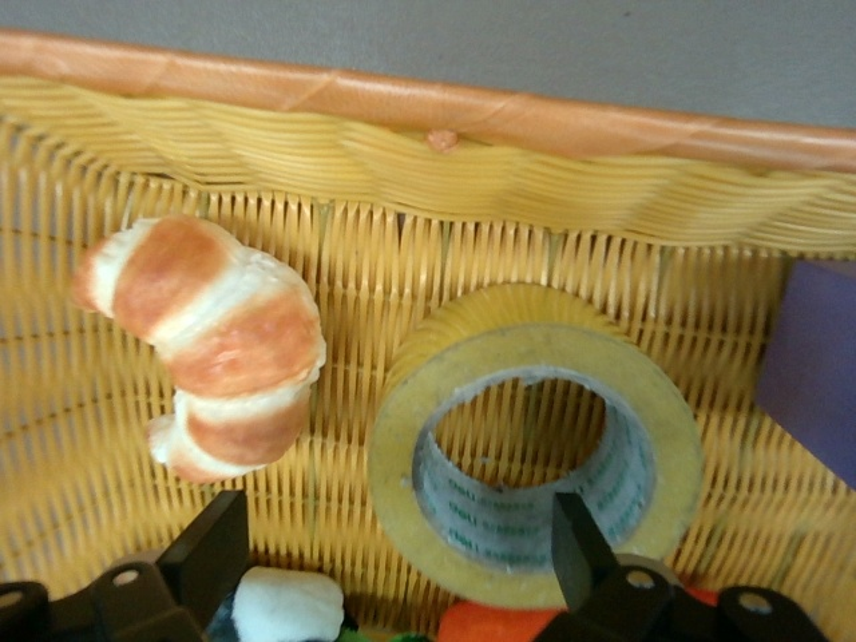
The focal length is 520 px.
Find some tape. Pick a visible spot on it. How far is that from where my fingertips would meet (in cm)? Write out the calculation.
Where the fingertips would meet: at (399, 522), depth ~ 16.4 cm
Tape: at (476, 535), depth ~ 20.2 cm
Ahead = object depth - fingertip depth = 20.2 - 16.4 = 3.8 cm
Right of the fingertips ~ 2.8 cm
Down from the fingertips ~ 1.9 cm
Straight-line distance = sqrt(ahead**2 + right**2 + down**2) = sqrt(3.8**2 + 2.8**2 + 1.9**2) = 5.1 cm
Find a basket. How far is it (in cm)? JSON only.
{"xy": [408, 194], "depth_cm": 18.1}
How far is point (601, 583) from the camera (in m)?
0.107
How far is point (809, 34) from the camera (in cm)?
17.7
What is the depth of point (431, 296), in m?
0.207
